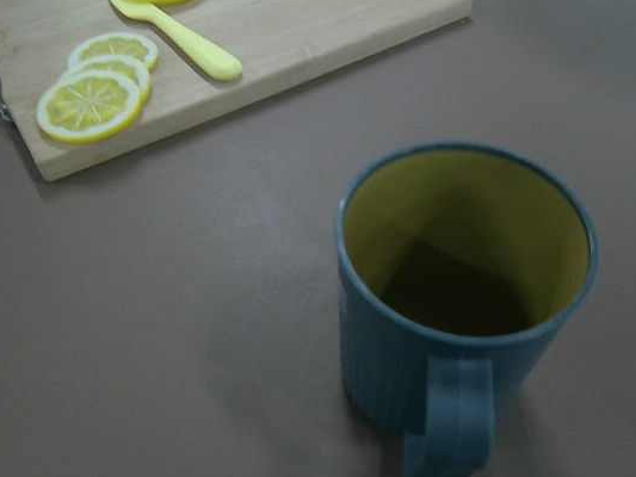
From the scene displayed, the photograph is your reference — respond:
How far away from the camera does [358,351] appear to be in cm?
19.1

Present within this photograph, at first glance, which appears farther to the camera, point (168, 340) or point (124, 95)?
point (124, 95)

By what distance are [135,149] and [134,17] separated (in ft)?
0.389

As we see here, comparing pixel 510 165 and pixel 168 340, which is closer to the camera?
pixel 510 165

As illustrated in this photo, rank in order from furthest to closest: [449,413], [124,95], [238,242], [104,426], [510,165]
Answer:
[124,95], [238,242], [104,426], [510,165], [449,413]

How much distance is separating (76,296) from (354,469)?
0.157 metres

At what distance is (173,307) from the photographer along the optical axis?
0.270m

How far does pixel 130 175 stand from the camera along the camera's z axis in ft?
1.073

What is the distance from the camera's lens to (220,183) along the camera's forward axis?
12.69 inches

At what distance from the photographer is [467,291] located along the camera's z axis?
24.3 cm

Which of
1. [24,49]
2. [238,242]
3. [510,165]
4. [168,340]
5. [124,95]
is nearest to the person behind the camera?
[510,165]

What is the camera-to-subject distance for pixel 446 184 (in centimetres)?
20.6

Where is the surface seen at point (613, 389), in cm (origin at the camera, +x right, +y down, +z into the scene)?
(13.0, 6.6, 23.8)

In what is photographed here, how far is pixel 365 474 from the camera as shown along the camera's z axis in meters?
0.218

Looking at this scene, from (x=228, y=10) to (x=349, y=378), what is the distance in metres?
0.300

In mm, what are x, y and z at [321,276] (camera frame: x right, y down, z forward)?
(2, 19, 280)

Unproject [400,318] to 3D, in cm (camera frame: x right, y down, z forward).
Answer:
(2.3, 2.2, 15.4)

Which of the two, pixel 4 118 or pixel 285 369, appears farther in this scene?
pixel 4 118

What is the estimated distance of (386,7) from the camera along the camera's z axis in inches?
16.16

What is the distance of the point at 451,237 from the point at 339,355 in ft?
0.244

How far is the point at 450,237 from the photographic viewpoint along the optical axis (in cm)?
22.7

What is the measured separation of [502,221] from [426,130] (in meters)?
0.151

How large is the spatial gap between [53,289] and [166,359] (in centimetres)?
7.4
